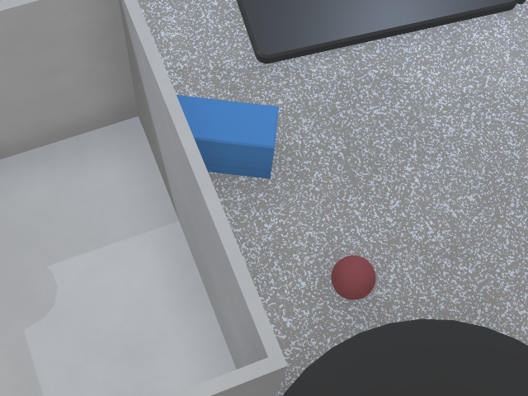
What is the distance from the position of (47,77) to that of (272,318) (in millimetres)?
229

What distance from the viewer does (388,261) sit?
620mm

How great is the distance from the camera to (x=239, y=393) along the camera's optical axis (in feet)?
1.408

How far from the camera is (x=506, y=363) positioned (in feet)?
1.903

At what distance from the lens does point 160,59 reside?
1.575 feet

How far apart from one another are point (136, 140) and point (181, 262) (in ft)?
0.348

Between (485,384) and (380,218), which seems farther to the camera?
(380,218)

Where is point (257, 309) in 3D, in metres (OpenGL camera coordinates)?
(-0.003, -0.057, -0.423)

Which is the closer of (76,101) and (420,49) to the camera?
(76,101)

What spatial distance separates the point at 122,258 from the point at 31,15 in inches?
7.45

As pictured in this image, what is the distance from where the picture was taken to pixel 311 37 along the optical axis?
68.2 cm

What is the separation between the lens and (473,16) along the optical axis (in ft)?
2.325

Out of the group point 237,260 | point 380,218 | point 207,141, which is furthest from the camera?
point 380,218

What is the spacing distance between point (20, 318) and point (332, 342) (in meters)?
0.220

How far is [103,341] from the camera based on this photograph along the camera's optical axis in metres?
0.581

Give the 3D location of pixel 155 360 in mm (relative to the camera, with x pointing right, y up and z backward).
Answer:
(-75, -112, -577)

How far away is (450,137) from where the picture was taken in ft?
2.182
